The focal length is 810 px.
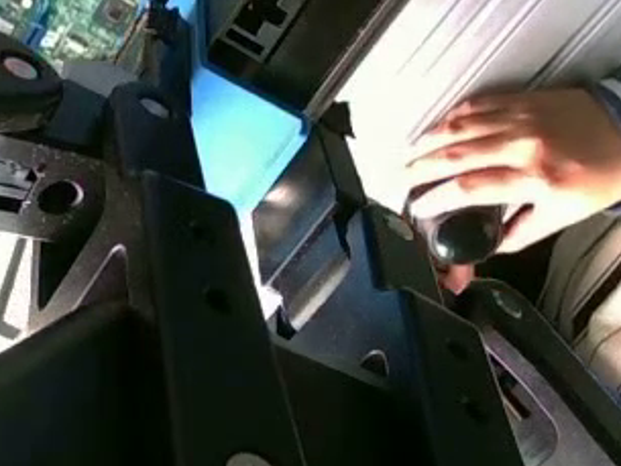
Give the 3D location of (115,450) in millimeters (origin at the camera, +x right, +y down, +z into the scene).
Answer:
(-17, 19, 69)

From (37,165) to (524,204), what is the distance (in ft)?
1.471

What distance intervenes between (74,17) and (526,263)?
433 millimetres

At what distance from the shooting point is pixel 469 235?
522 mm

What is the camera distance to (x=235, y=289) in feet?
0.281

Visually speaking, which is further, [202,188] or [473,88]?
[473,88]

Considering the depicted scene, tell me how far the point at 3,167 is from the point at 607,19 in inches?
18.27

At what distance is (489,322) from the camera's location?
0.124 meters

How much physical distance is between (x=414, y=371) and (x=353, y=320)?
0.069 feet

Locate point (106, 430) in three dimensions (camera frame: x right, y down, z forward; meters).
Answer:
(-0.018, 0.017, 0.071)

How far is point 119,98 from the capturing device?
0.115 m

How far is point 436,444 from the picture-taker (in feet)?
0.277

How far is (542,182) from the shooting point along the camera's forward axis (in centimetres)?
48.5

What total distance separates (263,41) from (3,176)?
0.183 feet

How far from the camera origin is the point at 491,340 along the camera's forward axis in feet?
0.404

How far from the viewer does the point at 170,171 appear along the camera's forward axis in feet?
0.341

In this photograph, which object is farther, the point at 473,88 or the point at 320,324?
the point at 473,88

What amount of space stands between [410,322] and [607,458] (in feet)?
0.098

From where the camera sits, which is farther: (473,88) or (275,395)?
(473,88)

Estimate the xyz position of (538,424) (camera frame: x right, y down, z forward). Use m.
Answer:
(0.030, 0.025, 0.116)

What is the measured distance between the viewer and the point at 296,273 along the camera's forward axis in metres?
0.134

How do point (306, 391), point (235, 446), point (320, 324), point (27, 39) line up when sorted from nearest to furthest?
point (235, 446), point (306, 391), point (320, 324), point (27, 39)

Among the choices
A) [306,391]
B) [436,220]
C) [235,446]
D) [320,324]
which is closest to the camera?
[235,446]
